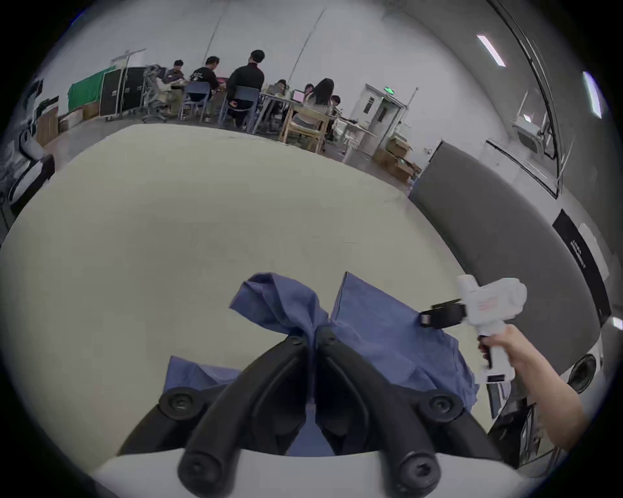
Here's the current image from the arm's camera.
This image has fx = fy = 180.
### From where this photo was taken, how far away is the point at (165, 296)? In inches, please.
Around 8.7 inches.

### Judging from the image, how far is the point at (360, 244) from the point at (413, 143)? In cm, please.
Somewhere around 714.3 centimetres.

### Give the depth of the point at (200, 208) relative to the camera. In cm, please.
It's about 37.1 centimetres away.

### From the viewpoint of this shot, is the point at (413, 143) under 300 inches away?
yes

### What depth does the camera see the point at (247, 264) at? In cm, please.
Close to 32.4 centimetres.

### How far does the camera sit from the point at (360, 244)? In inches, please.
Roughly 20.0 inches.

